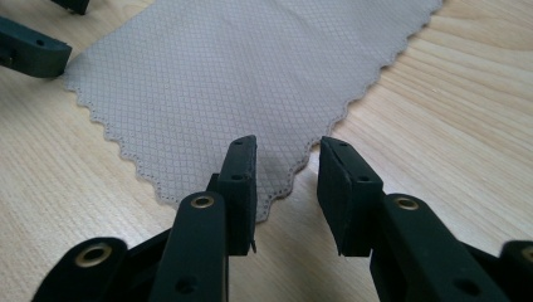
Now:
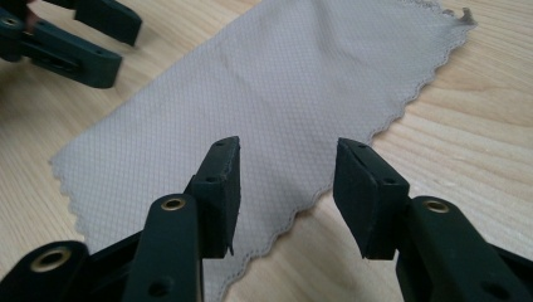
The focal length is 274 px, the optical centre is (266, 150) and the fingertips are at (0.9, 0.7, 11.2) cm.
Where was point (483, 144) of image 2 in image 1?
[474, 62]
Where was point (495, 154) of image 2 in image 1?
[487, 69]
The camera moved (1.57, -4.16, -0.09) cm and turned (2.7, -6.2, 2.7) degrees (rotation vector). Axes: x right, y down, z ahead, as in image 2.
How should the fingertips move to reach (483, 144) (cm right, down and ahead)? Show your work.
In image 1: (474, 62)
Lens distortion: small
With the camera's turn undone = (474, 62) rotated by (-2.7, 6.2, -2.7) degrees = (517, 57)
Shift in y = 57 − 144 = -87 px
Pixels from centre = 57 − 150 = -93 px
Depth = (focal length × move down − pixels from centre × move ahead) / shift = (274 × (-4.16) − (-93) × (-0.09)) / (-87) = (-1139.84 − 8.37) / (-87) = -1148.21 / (-87) = 13.2 cm
Right of the camera = (x − centre x) × depth / focal length = (483 − 266) × 13.2 / 274 = 10.5 cm
Down from the camera = (y − centre y) × depth / focal length = (144 − 150) × 13.2 / 274 = -0.3 cm
From the fingertips = (right, down, depth) − fingertips = (10.5, -0.3, 13.2) − (0.9, 0.7, 11.2) = (9.6, -1.0, 2.0) cm
Between the fingers? no
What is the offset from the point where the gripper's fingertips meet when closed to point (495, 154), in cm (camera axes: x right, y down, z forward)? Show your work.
In image 1: (487, 69)
Lens distortion: small
With the camera's turn undone = (487, 69) rotated by (-2.7, 6.2, -2.7) degrees = (533, 64)
Shift in y = 64 − 154 = -90 px
Pixels from centre = 64 − 150 = -86 px
Depth = (focal length × move down − pixels from centre × move ahead) / shift = (274 × (-4.16) − (-86) × (-0.09)) / (-90) = (-1139.84 − 7.74) / (-90) = -1147.58 / (-90) = 12.8 cm
Right of the camera ≈ 10.9 cm
Down from the camera ≈ 0.2 cm
From the fingertips = (right, down, depth) − fingertips = (10.9, 0.2, 12.8) − (0.9, 0.7, 11.2) = (10.0, -0.5, 1.6) cm
Between the fingers? no
